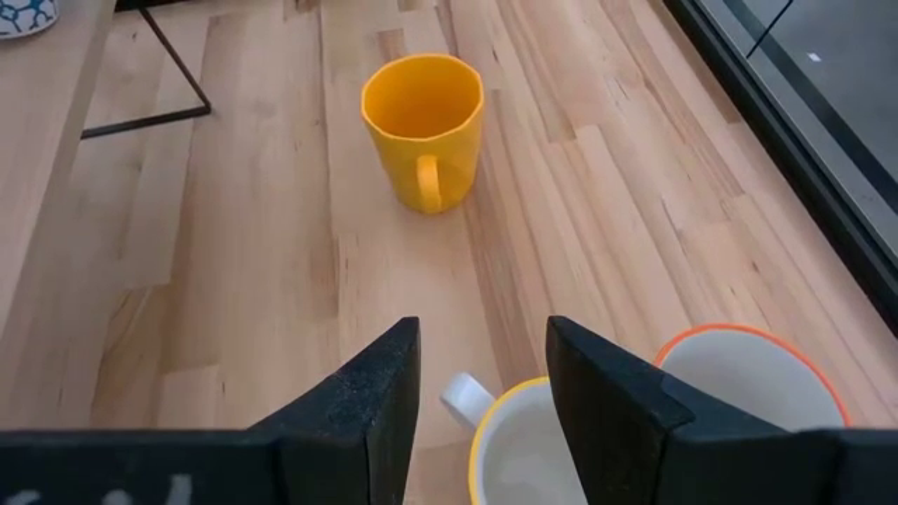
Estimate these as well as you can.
### Toward the orange-rimmed white mug seen at (731, 359), does the yellow dotted mug seen at (423, 93) need to move up or down in the image?
Down

### The orange-rimmed white mug seen at (731, 359) left of gripper?
No

### Which way along the image's horizontal axis does the orange-rimmed white mug seen at (731, 359) need to go to meet the yellow-rimmed white mug seen at (522, 472)? Reply with left or right.
Left

### what vertical direction in the picture gets the gripper away from the yellow-rimmed white mug seen at (522, 472), down or up?
Up

### From the camera's view, does the orange-rimmed white mug seen at (731, 359) sit to the right or to the left of the yellow dotted mug seen at (423, 93)?
Right

### So if the arm pushes the gripper 0.2 m forward, do the fingertips end up past the orange-rimmed white mug seen at (731, 359) or not?
Yes

